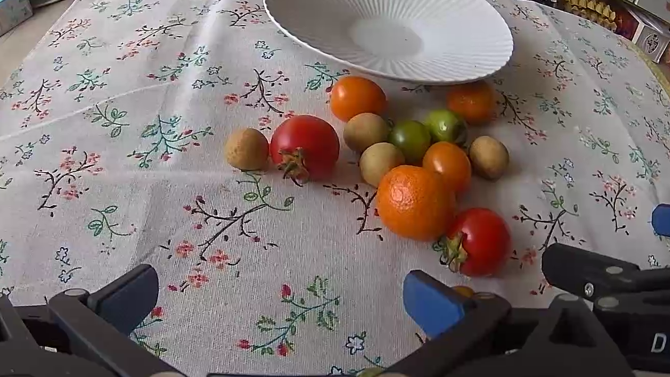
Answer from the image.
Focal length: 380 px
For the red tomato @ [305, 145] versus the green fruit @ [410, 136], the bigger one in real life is the red tomato.
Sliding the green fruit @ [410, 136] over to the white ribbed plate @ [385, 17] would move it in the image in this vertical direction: up.
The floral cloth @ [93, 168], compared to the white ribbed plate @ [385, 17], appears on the left side in the image.
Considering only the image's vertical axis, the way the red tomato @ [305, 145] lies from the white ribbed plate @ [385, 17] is down.
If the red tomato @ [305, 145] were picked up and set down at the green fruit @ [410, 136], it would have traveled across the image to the right.
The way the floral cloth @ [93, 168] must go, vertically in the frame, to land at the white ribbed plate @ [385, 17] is up.
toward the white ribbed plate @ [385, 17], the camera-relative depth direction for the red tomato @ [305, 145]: farther
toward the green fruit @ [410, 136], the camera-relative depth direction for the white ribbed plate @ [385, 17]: closer
